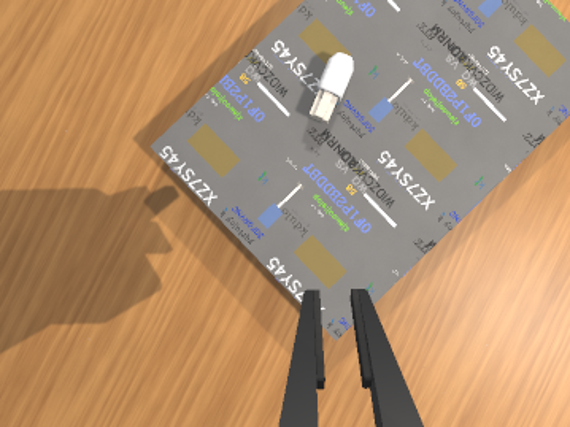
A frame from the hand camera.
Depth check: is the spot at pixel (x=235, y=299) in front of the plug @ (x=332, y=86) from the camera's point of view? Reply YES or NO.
NO.
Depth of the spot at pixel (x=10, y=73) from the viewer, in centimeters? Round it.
25
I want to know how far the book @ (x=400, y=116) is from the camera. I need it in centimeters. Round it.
22
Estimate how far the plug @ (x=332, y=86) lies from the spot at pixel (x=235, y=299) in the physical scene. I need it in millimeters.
146
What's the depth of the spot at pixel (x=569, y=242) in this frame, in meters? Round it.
0.23
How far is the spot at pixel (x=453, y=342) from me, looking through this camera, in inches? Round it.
9
